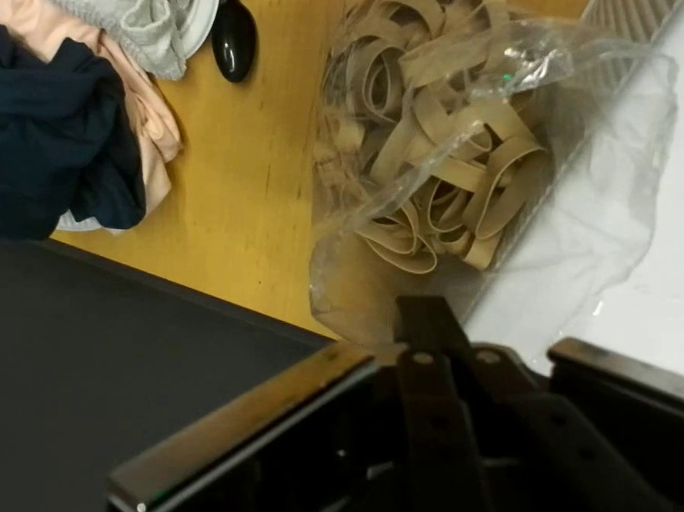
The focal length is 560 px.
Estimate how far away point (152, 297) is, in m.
0.635
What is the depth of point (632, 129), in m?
0.224
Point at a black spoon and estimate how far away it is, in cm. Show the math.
Location: (234, 28)
Edges: (211, 41), (256, 41)
Apparent size = 256 - 211 = 45 px
True size ≈ 3.4 cm
Distance = focal length × true size / apparent size = 560 × 3.4 / 45 = 42.3 cm
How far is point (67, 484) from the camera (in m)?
0.480
